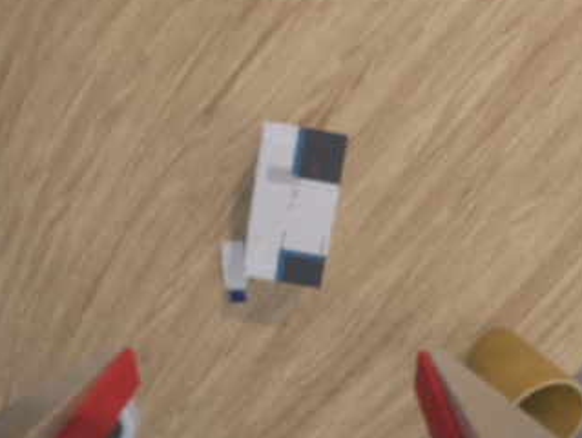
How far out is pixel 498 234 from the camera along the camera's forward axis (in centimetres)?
30.4

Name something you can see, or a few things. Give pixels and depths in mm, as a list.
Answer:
- plug [234, 269]: 315 mm
- box [294, 203]: 250 mm
- cup [526, 375]: 236 mm

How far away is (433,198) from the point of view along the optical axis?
303 mm

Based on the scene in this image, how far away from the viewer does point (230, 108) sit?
0.986 ft

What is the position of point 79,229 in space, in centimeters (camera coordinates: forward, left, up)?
(32.7, 17.6, -0.4)

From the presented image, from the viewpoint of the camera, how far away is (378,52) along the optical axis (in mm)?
286

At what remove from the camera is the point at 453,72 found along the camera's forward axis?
0.28 meters

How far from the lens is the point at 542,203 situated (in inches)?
11.66

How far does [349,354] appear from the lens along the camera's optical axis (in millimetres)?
332

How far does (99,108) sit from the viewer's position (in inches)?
12.05
